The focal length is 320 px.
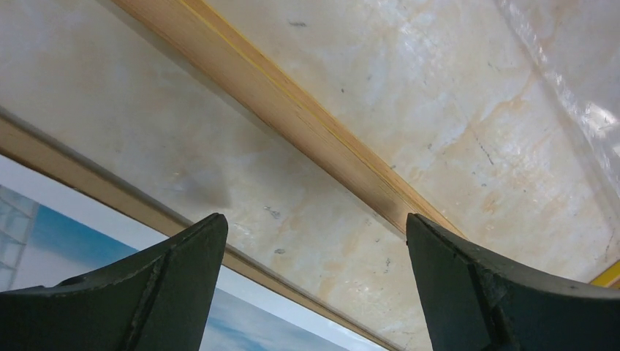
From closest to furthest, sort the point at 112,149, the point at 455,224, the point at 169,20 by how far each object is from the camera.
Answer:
the point at 169,20
the point at 112,149
the point at 455,224

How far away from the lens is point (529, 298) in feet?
0.198

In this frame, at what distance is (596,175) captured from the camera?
197 mm

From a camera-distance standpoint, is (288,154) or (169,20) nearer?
(169,20)

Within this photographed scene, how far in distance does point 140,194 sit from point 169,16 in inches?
3.18

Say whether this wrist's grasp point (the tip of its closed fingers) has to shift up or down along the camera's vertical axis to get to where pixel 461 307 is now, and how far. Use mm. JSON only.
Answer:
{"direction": "down", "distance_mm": 18}

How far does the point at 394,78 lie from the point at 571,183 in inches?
5.61

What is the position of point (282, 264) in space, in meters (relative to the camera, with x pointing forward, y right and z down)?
(0.181, -0.019, 0.051)

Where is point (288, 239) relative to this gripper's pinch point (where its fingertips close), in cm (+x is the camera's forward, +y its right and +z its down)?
(2.5, -1.5, 1.6)

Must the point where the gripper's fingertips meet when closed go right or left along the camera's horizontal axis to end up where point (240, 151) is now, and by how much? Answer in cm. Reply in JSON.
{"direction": "left", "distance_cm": 3.5}

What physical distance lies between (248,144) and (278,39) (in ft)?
0.158

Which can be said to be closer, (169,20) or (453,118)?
(169,20)

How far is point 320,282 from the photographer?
0.629ft

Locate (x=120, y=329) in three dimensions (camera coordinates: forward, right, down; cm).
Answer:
(6.8, -4.2, 3.3)

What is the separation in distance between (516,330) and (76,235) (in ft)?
0.578

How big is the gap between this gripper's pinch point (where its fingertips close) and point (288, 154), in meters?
0.033

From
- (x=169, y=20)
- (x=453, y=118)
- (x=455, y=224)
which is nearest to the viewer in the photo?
(x=169, y=20)

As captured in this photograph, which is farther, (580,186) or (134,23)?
(580,186)

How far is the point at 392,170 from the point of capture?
169 mm

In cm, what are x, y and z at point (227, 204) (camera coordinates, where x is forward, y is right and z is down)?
(15.9, -4.4, 1.5)

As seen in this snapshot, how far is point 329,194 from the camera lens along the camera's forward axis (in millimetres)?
168

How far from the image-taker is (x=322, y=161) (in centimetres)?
15.7

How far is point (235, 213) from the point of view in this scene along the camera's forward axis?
16.2 centimetres

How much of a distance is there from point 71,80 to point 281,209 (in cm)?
10.5

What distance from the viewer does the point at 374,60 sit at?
14.3 cm

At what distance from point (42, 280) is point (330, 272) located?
149 mm

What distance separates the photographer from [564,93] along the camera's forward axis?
16.8 centimetres
